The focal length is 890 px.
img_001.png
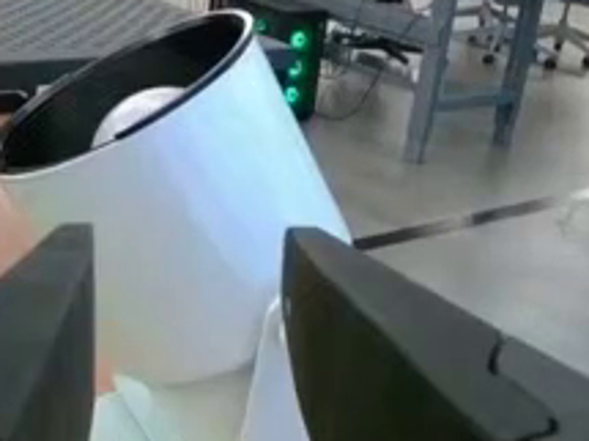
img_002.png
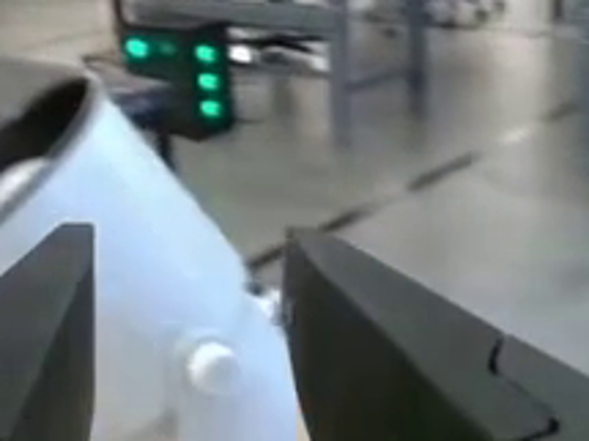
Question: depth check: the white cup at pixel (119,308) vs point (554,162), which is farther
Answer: Point (554,162).

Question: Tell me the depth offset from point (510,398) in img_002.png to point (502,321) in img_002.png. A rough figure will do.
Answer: 217 cm.

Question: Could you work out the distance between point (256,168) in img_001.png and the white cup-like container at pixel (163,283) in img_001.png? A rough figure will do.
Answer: 5 cm.

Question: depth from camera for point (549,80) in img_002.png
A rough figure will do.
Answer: 425 cm.

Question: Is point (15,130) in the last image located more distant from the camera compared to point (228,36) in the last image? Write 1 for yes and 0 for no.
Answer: 0

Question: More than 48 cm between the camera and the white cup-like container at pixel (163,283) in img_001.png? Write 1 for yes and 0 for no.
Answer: 0

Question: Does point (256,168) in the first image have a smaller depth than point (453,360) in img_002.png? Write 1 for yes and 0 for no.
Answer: 0

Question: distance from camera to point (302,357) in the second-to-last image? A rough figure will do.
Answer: 10 cm.

